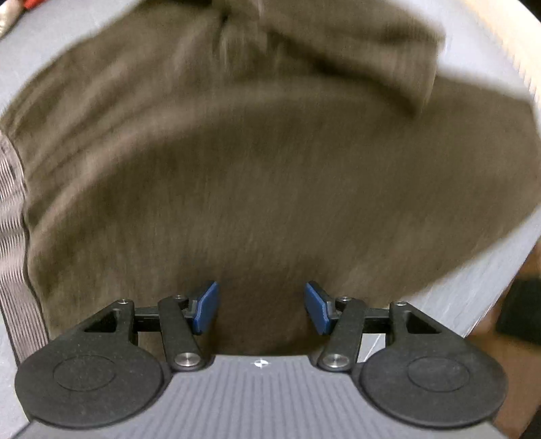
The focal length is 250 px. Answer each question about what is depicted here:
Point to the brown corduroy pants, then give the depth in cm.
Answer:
[271,176], 18.4 cm

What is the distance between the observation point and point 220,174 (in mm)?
179

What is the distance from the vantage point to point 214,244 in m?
0.170

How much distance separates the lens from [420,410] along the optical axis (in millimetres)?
37

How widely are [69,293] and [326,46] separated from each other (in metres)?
0.289

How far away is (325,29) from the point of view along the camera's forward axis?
0.180 metres

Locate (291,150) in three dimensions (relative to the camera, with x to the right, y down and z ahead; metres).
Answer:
(0.019, -0.058, 0.189)

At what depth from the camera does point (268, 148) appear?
0.187 meters

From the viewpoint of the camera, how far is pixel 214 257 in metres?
0.168

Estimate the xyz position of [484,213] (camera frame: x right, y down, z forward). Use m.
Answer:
(0.246, -0.014, 0.207)

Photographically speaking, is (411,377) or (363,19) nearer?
(411,377)

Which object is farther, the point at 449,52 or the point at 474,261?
the point at 449,52

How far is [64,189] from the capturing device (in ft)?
0.458

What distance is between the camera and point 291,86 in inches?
7.63

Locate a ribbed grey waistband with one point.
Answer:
(14,236)

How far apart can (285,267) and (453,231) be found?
17.3 centimetres

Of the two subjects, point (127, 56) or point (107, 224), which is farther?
point (127, 56)

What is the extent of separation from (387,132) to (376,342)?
184 millimetres

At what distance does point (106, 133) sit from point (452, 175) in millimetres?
322
